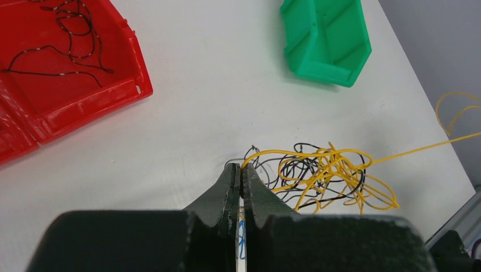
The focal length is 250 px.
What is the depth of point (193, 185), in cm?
29.7
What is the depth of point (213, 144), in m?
0.319
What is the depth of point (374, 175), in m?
0.405
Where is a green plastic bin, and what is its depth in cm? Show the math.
Position in the image: (328, 49)
Opposite edges: (287, 43), (370, 43)
Size in pixels = 370 - 287 = 83 px
Real size ≈ 13.7 cm
Depth = focal length × real size / size in pixels = 250 × 13.7 / 83 = 41.3 cm
